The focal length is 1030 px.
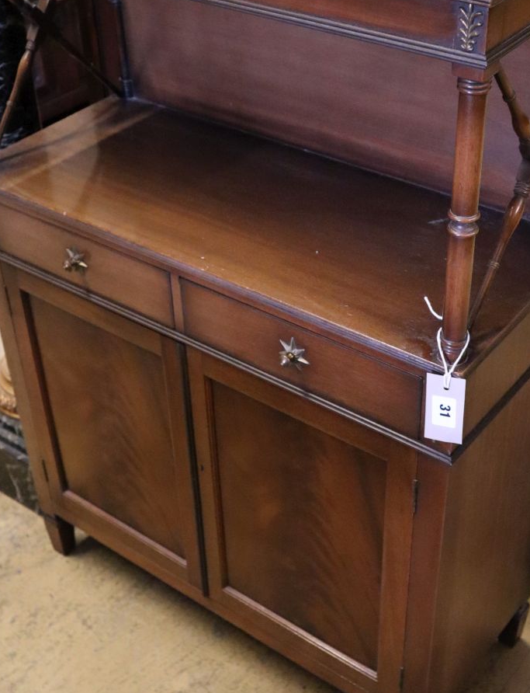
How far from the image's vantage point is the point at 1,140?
1996mm

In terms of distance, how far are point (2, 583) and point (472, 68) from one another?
5.25 feet

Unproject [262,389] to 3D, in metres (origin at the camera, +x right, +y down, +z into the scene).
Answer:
(0.00, 0.07, 1.59)

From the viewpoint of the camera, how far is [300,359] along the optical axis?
4.90 feet

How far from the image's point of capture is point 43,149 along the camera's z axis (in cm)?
190

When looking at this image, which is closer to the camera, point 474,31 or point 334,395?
point 474,31

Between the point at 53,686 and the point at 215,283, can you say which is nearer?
the point at 215,283

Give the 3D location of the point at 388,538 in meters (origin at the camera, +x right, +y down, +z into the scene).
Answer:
(0.19, 0.29, 1.57)

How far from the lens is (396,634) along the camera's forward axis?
1.65m

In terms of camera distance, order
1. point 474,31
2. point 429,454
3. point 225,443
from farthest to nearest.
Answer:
point 225,443 → point 429,454 → point 474,31

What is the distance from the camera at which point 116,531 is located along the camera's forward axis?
2087 millimetres

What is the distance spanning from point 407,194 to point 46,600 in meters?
1.16

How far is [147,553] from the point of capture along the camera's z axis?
2.05 m

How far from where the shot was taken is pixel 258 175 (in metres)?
1.76

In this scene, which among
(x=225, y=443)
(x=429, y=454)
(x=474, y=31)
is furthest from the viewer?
(x=225, y=443)

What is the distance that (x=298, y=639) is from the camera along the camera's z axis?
1847mm

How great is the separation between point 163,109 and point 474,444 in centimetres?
94

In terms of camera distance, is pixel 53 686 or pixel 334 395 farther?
pixel 53 686

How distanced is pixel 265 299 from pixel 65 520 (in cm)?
97

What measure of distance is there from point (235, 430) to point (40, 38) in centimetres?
79

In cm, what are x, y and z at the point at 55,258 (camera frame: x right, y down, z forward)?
(-36, -15, 178)

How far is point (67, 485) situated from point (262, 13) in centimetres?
121

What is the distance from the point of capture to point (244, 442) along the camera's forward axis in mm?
1700
